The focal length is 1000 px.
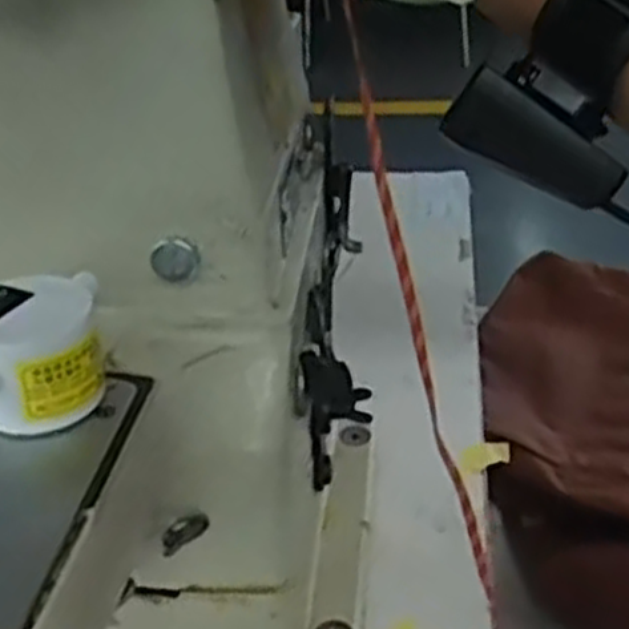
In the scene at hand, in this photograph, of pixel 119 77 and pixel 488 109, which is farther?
pixel 488 109

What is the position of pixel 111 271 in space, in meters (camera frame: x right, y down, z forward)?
(-0.064, -0.014, 0.321)

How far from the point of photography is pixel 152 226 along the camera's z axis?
0.309 m

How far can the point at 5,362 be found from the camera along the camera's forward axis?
268 millimetres

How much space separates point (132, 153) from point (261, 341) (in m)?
0.071

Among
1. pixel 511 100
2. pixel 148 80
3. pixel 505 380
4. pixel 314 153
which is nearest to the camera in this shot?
pixel 148 80

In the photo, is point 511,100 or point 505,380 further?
point 505,380

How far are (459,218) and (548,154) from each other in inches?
13.78

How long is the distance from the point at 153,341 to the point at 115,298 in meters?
0.019

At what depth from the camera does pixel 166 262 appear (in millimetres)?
315

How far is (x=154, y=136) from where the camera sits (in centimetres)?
29.4

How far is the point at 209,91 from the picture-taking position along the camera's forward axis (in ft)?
0.937

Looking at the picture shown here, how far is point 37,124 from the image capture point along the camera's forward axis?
0.294 meters

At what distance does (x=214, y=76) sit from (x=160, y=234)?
0.054 metres

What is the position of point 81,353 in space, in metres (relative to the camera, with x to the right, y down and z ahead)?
(-0.063, 0.010, 0.276)

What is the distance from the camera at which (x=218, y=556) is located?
1.141ft

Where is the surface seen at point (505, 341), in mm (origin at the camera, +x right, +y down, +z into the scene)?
(148, 21, 771)

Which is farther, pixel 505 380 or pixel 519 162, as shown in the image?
pixel 505 380

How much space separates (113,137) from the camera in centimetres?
29.5

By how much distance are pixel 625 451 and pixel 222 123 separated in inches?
18.82

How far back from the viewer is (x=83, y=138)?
11.65 inches

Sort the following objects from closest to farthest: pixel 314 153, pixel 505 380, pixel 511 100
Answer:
pixel 511 100 → pixel 314 153 → pixel 505 380

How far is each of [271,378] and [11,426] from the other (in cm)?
8.3
